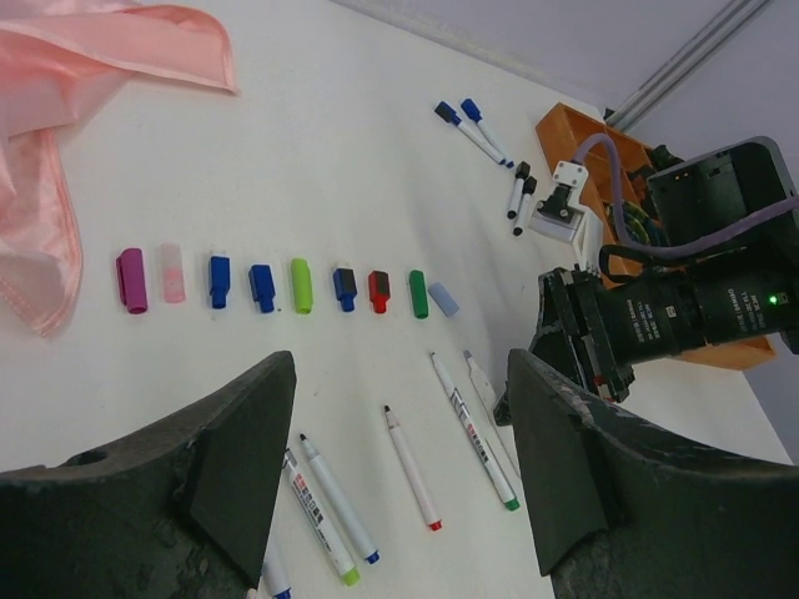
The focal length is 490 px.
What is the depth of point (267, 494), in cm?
11.7
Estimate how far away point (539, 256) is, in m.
0.537
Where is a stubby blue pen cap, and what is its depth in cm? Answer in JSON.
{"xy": [467, 105], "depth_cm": 60.5}
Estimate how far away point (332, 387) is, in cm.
33.3
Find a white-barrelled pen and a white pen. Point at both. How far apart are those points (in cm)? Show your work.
White-barrelled pen: pixel (422, 496), depth: about 32.2 cm
White pen: pixel (481, 446), depth: about 36.4 cm
Difference in the image plane: about 5.0 cm
Depth difference = 36.4 - 32.2 = 4.2 cm
Straight-line distance = sqrt(difference in the image plane^2 + depth difference^2) = sqrt(5.0^2 + 4.2^2) = 6.5 cm
